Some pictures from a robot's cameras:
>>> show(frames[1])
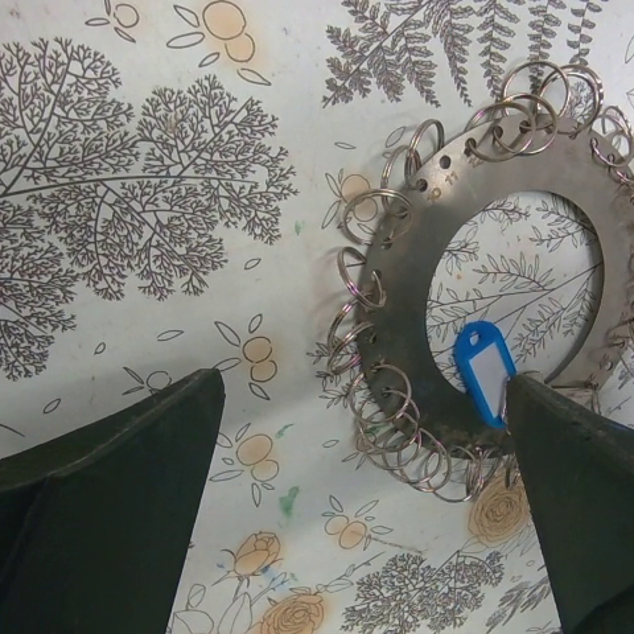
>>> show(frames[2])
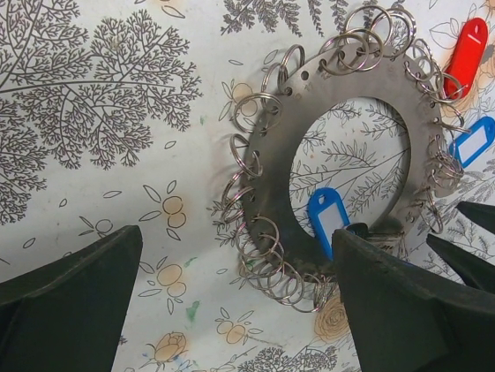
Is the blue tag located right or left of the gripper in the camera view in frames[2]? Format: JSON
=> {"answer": "right"}
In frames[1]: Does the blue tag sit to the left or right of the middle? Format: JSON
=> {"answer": "right"}
